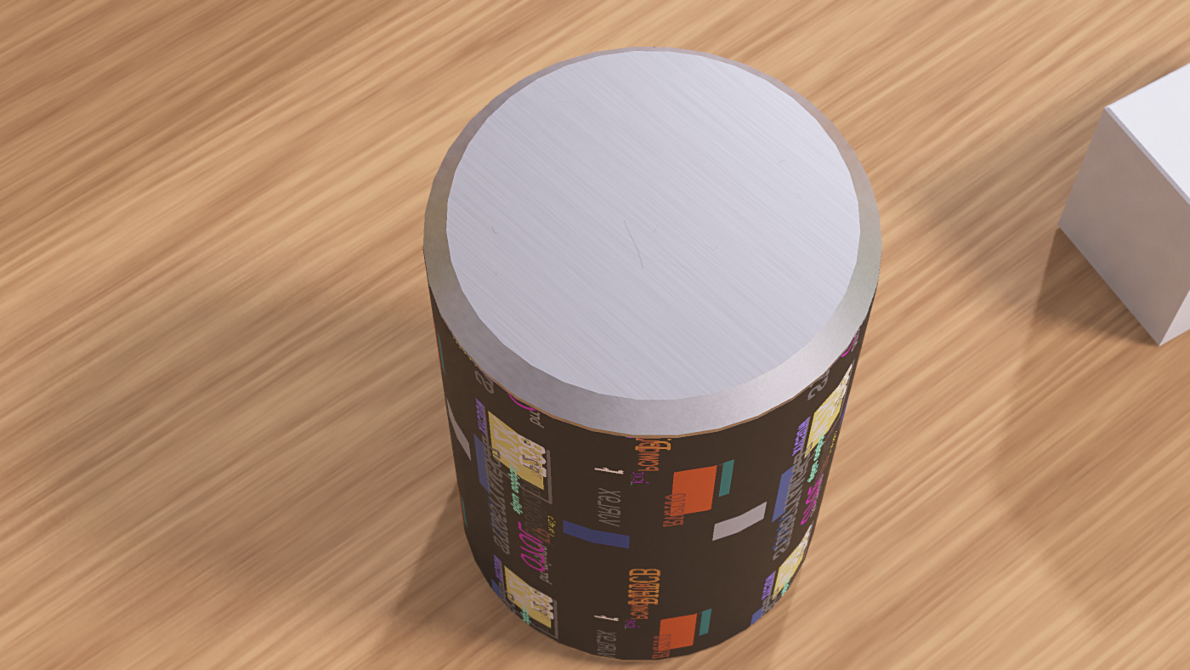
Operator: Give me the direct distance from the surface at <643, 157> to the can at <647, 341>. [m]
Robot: 0.034 m
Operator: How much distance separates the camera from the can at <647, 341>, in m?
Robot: 0.292 m
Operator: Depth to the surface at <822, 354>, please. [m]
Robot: 0.293 m
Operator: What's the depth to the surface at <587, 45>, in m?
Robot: 0.457 m
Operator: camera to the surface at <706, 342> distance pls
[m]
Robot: 0.292 m
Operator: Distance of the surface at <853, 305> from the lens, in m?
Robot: 0.297 m
